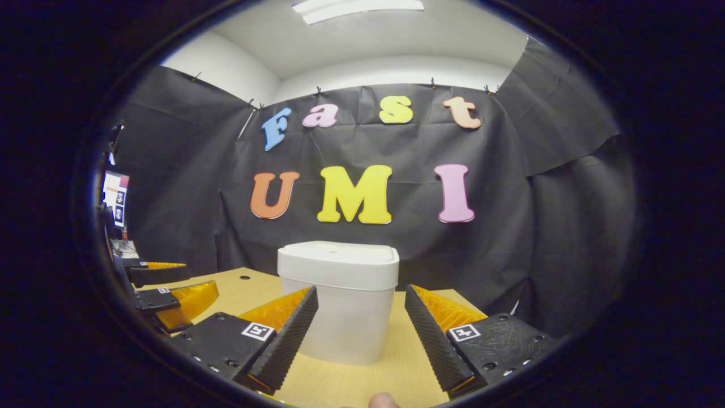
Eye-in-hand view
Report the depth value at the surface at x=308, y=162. 898 mm.
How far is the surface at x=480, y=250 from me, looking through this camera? 674 mm.
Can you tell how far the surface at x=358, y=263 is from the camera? 238 mm.
